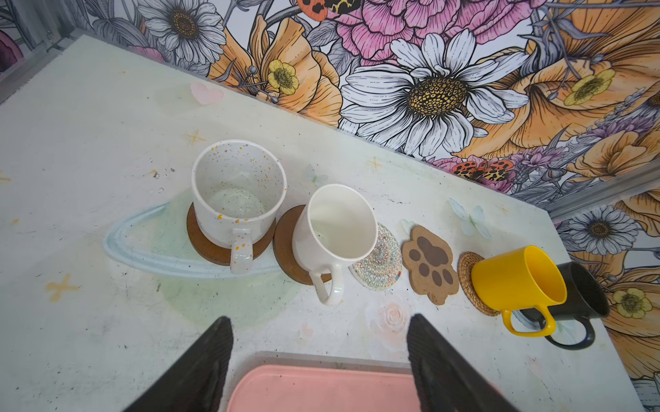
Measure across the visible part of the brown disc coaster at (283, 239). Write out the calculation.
Real span ≈ 9.0 cm
Opposite edges: (287, 211), (294, 280)
Apparent span = √((294 − 287)² + (280 − 211)²) = 69 px
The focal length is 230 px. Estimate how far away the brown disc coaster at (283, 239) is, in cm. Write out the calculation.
Distance = focal length × real span ÷ apparent span = 230 × 9.0 ÷ 69 = 30.0 cm
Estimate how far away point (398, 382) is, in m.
0.293
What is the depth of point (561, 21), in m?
0.335
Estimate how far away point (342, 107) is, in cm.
47.4
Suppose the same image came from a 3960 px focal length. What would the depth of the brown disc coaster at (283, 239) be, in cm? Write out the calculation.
Distance = focal length × real span ÷ apparent span = 3960 × 9.0 ÷ 69 = 516.5 cm
